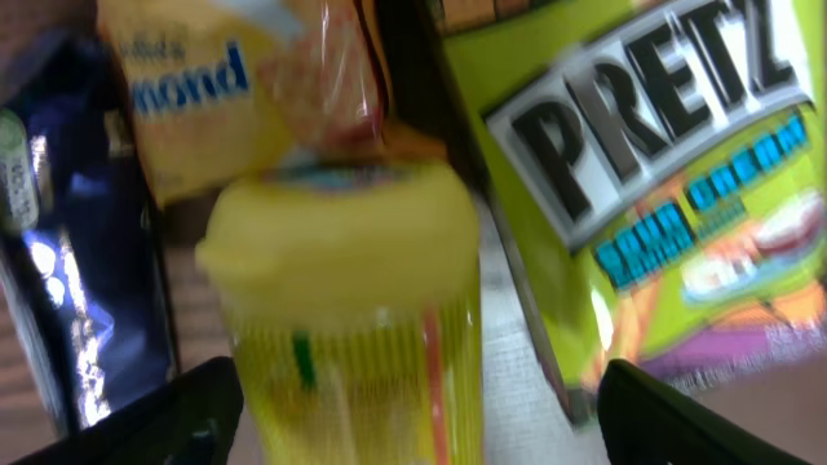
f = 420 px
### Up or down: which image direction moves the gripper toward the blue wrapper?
up

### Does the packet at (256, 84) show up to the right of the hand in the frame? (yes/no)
no

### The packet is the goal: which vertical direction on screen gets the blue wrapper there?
up

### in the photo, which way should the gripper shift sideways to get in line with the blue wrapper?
left

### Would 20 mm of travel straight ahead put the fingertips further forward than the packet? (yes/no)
yes

